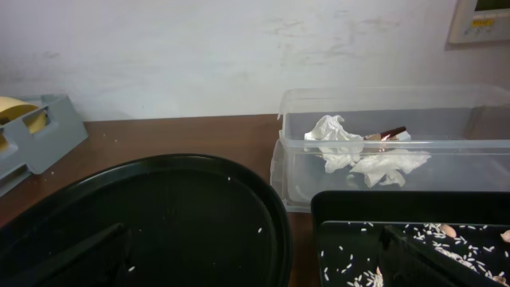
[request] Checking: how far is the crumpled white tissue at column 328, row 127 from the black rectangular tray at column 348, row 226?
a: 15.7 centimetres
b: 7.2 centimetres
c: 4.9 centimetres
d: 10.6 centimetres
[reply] a
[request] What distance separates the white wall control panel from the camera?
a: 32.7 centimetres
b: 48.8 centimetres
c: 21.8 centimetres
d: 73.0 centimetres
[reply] b
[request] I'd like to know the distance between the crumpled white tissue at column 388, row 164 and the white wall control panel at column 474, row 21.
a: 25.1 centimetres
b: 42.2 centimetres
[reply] b
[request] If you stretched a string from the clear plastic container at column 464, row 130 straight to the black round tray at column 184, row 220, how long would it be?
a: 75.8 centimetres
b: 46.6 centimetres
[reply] b
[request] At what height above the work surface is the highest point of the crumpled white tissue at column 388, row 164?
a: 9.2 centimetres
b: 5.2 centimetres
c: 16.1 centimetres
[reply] a
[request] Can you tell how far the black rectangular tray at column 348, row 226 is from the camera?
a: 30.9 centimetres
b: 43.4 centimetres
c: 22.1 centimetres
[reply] a
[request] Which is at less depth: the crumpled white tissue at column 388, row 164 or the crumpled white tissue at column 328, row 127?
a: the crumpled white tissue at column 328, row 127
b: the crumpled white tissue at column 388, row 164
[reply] b
